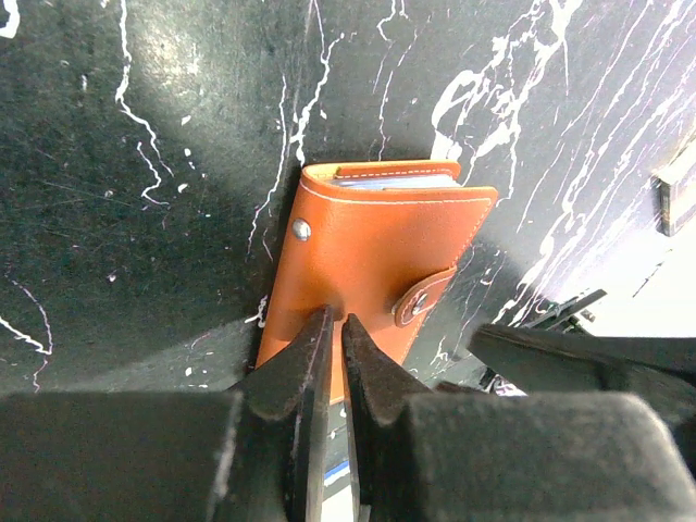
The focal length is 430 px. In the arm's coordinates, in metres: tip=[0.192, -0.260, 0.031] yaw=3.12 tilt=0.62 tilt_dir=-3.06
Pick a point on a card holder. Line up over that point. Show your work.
Card holder: pixel (373, 255)
Going straight down, the gripper lands at: (310, 289)
Gap right in the picture: about 0.014 m
Gap up in the picture: about 0.024 m
Picture right, in the arm's axes = (cos(yaw), sin(yaw)) = (cos(3.12), sin(3.12)) = (-1.000, 0.022)
Picture up, in the arm's axes = (-sin(yaw), cos(yaw)) = (-0.022, -1.000)
Move = gap right * picture right + gap up * picture up = 0.014 * (-1.000, 0.022) + 0.024 * (-0.022, -1.000) = (-0.015, -0.024) m
Goal = tip + move = (0.192, -0.260) + (-0.015, -0.024) = (0.177, -0.284) m
Distance to move = sqrt((-0.015)^2 + (-0.024)^2) = 0.028 m
Lined up to begin with (within 0.02 m)? 0.028 >= 0.02, so no
